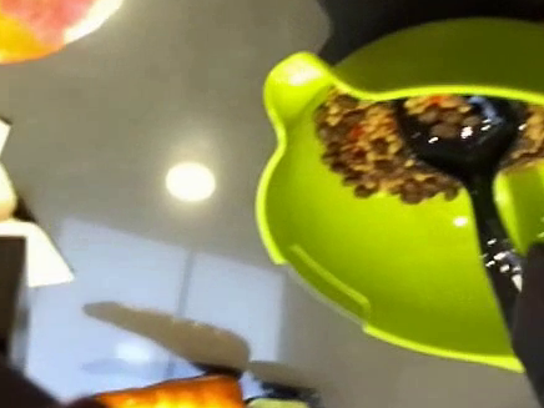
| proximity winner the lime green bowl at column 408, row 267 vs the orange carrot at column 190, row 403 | the lime green bowl |
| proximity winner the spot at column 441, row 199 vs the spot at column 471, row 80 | the spot at column 471, row 80 |
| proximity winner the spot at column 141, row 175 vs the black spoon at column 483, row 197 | the black spoon at column 483, row 197 |
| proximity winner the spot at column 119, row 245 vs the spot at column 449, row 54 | the spot at column 449, row 54 |
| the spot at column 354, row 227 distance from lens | 50.3 centimeters |
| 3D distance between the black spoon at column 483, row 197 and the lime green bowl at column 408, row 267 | 6.7 centimeters |
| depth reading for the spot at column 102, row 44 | 47.5 centimeters |
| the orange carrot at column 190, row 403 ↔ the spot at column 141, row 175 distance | 19.3 centimeters |
